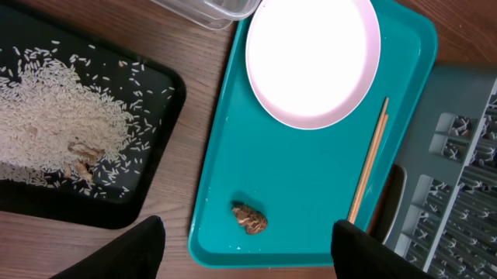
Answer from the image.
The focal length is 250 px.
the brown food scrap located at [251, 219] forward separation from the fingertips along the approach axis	7.4 in
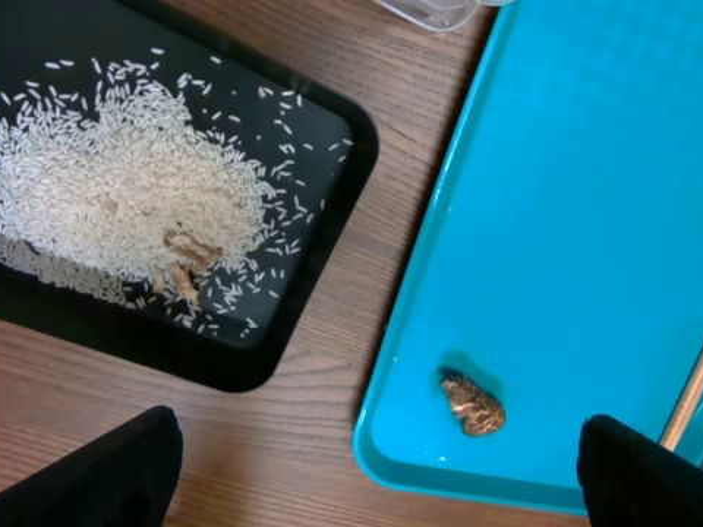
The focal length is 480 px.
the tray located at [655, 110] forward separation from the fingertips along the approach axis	10.0 in
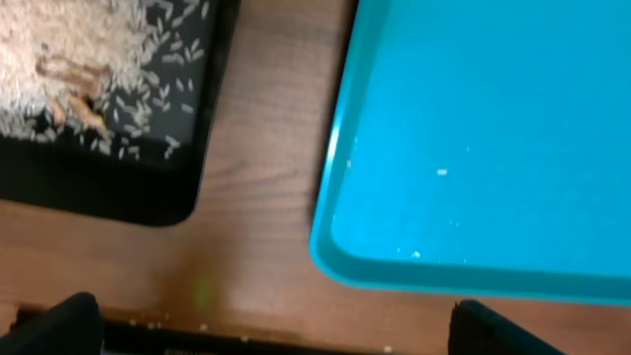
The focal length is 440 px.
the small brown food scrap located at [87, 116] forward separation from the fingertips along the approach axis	5.9 in
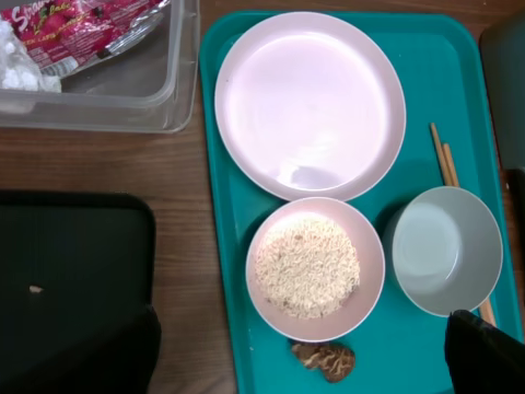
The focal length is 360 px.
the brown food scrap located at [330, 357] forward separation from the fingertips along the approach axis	5.8 in
